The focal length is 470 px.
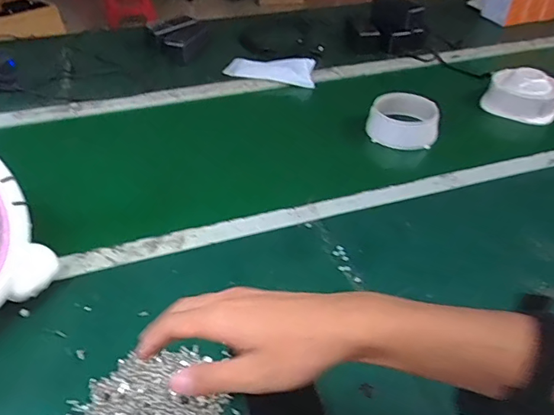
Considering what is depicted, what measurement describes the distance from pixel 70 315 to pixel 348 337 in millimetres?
368

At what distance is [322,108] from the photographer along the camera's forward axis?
92.9 centimetres

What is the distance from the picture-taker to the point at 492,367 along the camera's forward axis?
0.962 feet

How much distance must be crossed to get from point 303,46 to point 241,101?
0.338 meters

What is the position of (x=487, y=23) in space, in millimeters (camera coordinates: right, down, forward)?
(552, -484, 1226)

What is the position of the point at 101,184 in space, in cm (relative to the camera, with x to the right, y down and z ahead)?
(-34.6, -4.6, 91.9)

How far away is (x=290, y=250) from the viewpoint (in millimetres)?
616

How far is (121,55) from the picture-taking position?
3.328ft

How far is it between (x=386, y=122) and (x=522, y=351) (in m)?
0.586

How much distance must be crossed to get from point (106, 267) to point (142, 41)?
629 mm

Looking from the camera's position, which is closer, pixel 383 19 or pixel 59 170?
pixel 59 170

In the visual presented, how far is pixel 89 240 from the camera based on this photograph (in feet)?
3.065

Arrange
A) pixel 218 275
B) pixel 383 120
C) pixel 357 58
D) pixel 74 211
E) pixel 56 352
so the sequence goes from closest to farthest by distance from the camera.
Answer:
pixel 56 352 → pixel 218 275 → pixel 383 120 → pixel 74 211 → pixel 357 58

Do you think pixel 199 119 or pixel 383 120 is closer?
pixel 383 120

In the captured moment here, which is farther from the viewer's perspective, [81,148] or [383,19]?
[383,19]

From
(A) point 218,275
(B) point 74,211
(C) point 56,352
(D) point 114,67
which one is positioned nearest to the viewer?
(C) point 56,352

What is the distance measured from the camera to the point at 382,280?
1.924 ft

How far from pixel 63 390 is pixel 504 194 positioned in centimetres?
65.6

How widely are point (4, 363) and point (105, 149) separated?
1.654ft

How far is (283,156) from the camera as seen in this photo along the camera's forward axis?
0.933 m

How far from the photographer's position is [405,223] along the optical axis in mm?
654

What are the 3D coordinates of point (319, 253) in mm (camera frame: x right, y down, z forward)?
(56, 60, 615)

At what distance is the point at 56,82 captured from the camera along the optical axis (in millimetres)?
989
